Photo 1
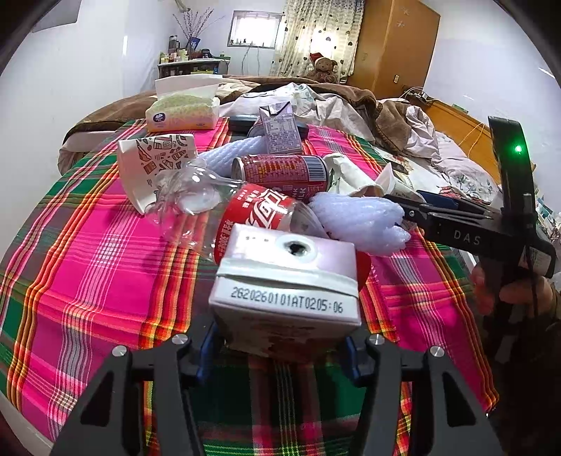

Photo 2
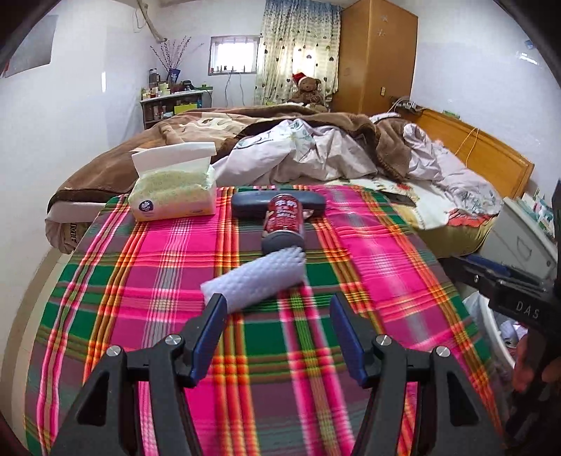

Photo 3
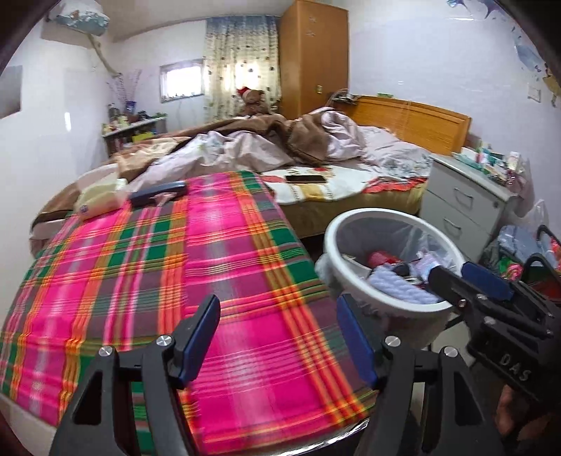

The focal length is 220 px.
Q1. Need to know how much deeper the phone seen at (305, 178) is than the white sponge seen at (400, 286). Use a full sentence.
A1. The extra depth of the phone seen at (305, 178) over the white sponge seen at (400, 286) is 55.4 cm.

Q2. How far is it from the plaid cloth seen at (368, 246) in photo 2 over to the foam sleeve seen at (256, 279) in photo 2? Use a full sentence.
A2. The distance separating the plaid cloth seen at (368, 246) in photo 2 and the foam sleeve seen at (256, 279) in photo 2 is roughly 17.8 cm.

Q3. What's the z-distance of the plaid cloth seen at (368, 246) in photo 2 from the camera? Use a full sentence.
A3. The distance between the camera and the plaid cloth seen at (368, 246) in photo 2 comes out to 29.2 cm.

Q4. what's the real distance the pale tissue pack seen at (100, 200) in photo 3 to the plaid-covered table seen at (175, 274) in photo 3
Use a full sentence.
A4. The distance of the pale tissue pack seen at (100, 200) in photo 3 from the plaid-covered table seen at (175, 274) in photo 3 is about 33.4 cm.

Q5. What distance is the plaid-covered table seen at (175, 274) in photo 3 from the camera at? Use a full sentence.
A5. The photo places the plaid-covered table seen at (175, 274) in photo 3 at a depth of 25.2 cm.

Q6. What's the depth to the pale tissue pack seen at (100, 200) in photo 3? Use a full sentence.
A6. The distance from the camera to the pale tissue pack seen at (100, 200) in photo 3 is 37.0 cm.

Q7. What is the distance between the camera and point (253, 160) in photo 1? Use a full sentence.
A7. The z-distance from the camera to point (253, 160) in photo 1 is 17.3 cm.

